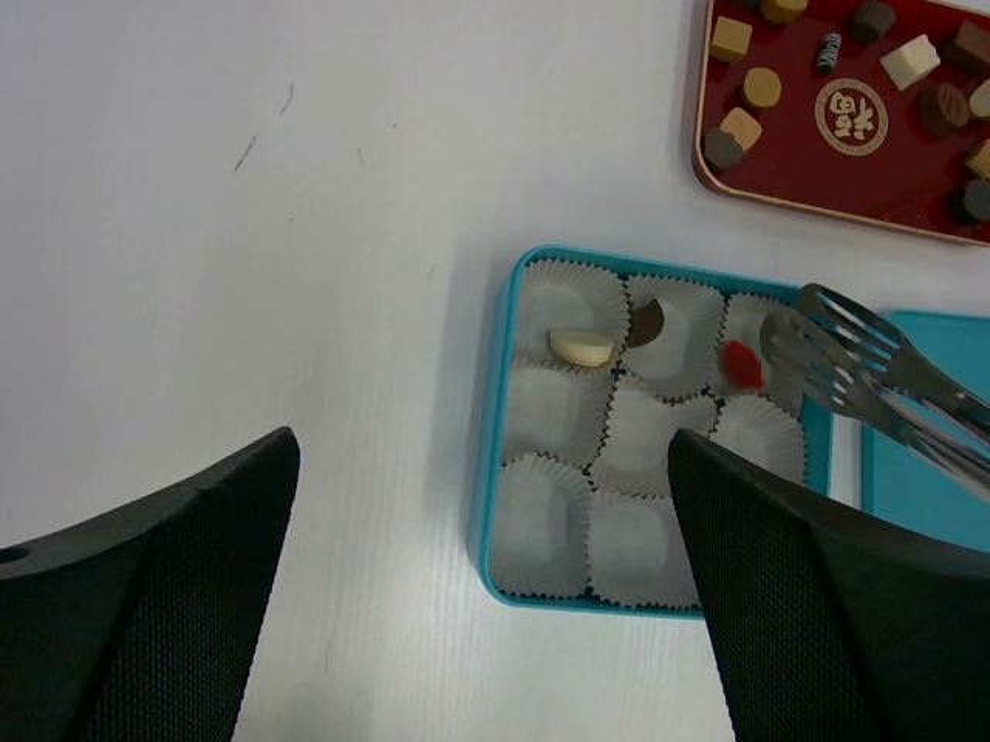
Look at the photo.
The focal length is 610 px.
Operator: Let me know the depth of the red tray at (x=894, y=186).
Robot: 408 mm
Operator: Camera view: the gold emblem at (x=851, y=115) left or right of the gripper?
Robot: right
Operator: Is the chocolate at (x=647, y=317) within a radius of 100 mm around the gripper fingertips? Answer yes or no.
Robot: no
